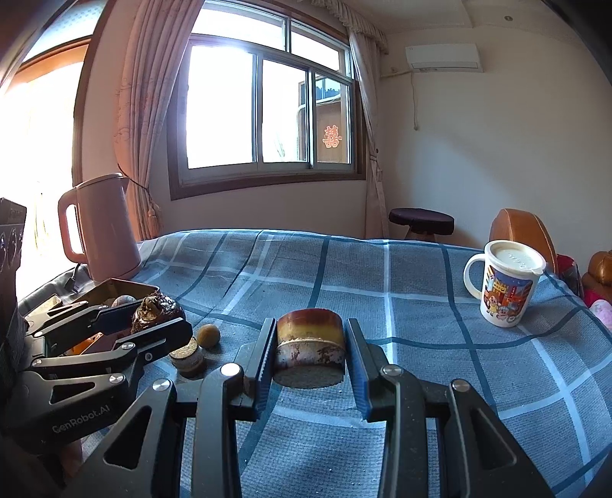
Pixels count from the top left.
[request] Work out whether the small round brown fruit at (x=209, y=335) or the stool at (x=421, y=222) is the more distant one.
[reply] the stool
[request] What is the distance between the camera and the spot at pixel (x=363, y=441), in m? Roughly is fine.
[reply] approx. 0.13m
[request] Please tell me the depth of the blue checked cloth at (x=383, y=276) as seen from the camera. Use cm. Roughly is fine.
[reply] approx. 35cm
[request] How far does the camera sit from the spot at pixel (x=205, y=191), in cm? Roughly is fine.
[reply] approx. 118cm
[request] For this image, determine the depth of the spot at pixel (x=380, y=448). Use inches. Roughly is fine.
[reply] approx. 5in
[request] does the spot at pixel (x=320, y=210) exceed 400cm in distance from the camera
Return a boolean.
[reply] false
